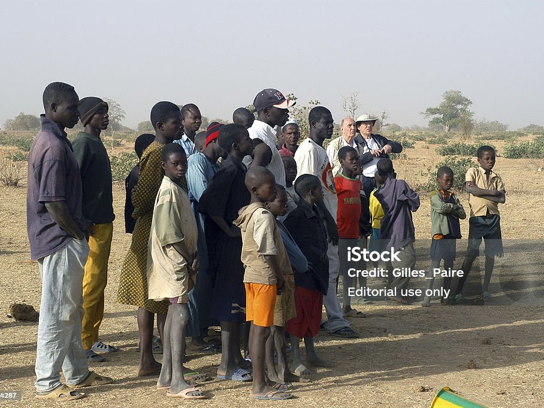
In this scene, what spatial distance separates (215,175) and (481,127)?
5743 cm

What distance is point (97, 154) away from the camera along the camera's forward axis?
16.2 feet

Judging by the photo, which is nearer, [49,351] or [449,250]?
[49,351]

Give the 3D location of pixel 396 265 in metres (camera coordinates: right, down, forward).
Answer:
(1.36, 0.67, 7.45)

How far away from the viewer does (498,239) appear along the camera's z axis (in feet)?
24.1

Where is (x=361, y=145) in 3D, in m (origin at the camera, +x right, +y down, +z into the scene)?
(1.08, -0.71, 8.19)

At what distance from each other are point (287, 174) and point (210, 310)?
1.37m

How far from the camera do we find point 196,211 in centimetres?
504

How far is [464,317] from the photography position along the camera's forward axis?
6.74 m

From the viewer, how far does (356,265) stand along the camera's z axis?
7.22 metres

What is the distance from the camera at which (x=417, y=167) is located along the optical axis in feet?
68.4

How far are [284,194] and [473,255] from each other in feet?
11.7

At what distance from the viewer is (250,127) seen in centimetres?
644

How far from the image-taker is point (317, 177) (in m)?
5.54

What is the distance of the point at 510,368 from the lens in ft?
16.5

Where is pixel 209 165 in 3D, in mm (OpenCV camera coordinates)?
(-469, -292, 5122)

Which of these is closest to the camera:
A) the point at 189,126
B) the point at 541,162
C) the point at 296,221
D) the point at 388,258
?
the point at 296,221

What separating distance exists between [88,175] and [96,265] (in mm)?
659

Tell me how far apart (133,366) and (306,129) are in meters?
16.9

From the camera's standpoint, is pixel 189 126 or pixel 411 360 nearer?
pixel 411 360

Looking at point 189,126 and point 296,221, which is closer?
point 296,221

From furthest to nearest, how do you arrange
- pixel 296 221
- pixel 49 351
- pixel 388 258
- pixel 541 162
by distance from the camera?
pixel 541 162, pixel 388 258, pixel 296 221, pixel 49 351

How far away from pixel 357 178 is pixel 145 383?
3.20 metres
